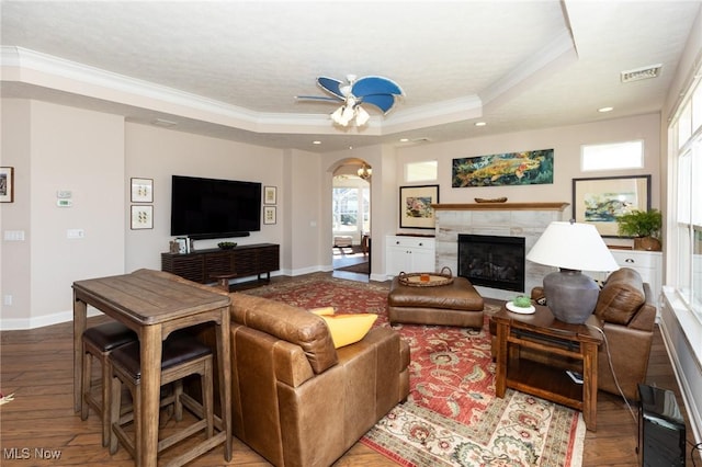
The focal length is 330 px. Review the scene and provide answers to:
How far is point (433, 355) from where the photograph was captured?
3.29 meters

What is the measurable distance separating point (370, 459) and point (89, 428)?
186cm

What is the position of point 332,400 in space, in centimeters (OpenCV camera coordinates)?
(-10, 89, 177)

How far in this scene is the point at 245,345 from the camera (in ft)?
5.98

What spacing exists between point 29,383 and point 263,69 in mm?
3663

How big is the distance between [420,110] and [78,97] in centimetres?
442

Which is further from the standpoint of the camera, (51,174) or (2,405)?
(51,174)

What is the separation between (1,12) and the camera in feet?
8.97

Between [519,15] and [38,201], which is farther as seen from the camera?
[38,201]

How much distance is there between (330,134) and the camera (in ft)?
18.8

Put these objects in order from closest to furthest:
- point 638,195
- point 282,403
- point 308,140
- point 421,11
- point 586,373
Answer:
point 282,403 → point 586,373 → point 421,11 → point 638,195 → point 308,140

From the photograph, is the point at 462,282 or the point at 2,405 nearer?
the point at 2,405

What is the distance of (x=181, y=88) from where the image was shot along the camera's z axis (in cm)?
437

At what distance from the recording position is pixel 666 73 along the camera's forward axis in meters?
3.17

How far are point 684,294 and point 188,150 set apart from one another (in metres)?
6.90

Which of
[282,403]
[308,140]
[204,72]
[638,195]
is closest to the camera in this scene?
[282,403]

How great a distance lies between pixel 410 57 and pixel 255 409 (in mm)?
3452

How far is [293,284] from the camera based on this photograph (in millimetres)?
6426

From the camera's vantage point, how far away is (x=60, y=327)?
4086mm

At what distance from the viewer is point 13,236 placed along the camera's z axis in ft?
13.1

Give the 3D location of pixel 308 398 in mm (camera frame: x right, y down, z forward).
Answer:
(-207, 808, 1630)

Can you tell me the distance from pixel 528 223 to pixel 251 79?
14.7 ft

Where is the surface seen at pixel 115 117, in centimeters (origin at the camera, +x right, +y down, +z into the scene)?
(-323, -159, 458)
